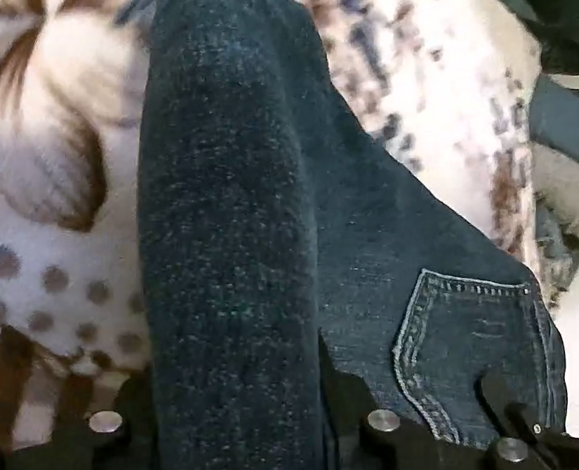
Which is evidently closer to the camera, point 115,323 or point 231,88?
point 231,88

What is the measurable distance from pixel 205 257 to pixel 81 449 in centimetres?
4.7

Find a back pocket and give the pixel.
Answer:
(469, 347)

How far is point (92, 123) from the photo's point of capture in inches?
6.29

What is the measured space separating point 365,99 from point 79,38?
197mm

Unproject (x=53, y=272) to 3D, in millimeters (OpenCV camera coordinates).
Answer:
(-92, 15, 148)

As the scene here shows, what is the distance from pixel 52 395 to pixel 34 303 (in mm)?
39

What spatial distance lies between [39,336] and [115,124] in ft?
0.309

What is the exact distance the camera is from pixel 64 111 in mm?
151

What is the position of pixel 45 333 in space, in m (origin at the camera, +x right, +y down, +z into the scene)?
(-0.095, 0.040, 0.145)

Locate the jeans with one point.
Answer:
(238, 200)

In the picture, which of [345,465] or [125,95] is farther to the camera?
[125,95]

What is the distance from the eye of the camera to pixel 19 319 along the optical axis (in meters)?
0.138

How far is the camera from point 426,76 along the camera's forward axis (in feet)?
1.165

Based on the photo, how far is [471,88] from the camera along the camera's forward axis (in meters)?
0.433

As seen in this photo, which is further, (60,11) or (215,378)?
(60,11)

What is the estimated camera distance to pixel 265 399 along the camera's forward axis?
79 millimetres

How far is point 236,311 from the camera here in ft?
0.281

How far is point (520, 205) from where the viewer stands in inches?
21.04
